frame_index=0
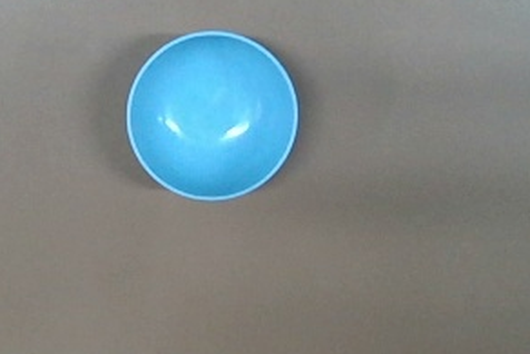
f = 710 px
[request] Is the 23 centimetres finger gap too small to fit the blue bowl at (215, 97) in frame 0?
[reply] No.
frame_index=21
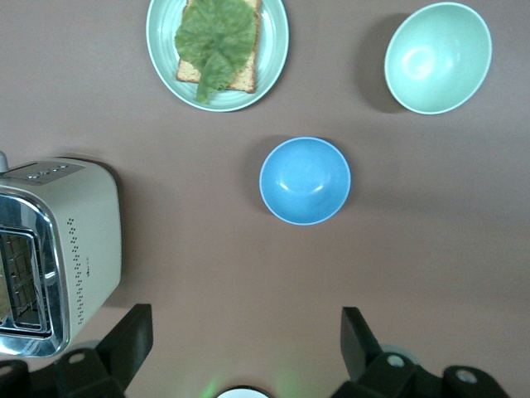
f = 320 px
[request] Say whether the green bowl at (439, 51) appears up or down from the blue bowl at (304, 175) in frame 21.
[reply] Up.
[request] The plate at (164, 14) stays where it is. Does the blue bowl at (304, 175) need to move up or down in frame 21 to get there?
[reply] Up.
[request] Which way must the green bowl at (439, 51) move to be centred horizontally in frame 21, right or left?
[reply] Left.
